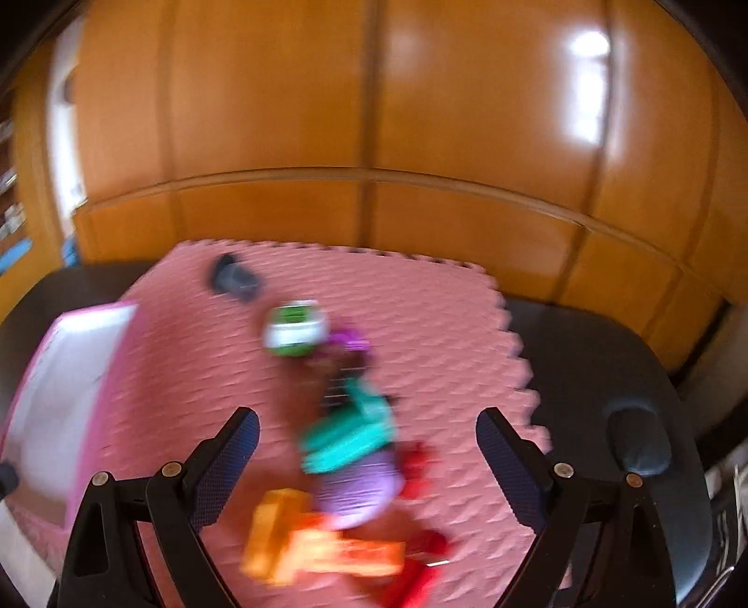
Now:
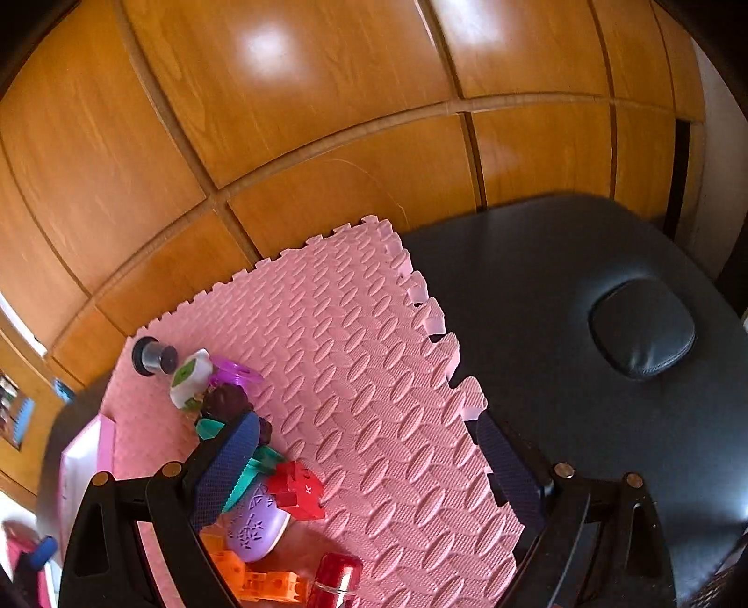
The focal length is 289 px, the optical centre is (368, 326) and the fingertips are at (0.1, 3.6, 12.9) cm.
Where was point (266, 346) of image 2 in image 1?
[373, 329]
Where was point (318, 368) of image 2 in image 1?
[425, 371]
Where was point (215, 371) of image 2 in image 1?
[332, 330]
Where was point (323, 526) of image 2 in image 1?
[417, 507]
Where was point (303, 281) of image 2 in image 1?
[415, 290]
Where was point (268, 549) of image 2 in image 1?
[366, 519]
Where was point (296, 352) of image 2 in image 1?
[407, 349]
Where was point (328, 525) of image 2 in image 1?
[422, 507]
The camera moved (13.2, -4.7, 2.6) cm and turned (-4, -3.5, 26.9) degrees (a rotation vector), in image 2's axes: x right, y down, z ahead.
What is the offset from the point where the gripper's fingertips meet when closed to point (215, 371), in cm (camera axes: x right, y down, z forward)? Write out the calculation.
Same point in image 1: (332, 330)
Lens distortion: too large to triangulate
Depth ≈ 24.1 cm
Right of the camera ≈ -14.3 cm
Down from the camera ≈ 4.1 cm
From the fingertips = (right, down, depth) - fingertips = (-14.3, 4.1, 24.1) - (0.1, 3.6, 12.9) = (-14.4, 0.5, 11.2) cm
Between the fingers? no
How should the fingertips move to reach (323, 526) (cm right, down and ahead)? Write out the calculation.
Same point in image 1: (417, 507)
Lens distortion: too large to triangulate
Depth ≈ 16.1 cm
Right of the camera ≈ -3.1 cm
Down from the camera ≈ 13.6 cm
From the fingertips = (right, down, depth) - fingertips = (-3.1, 13.6, 16.1) - (0.1, 3.6, 12.9) = (-3.2, 10.0, 3.2) cm
Between the fingers? no
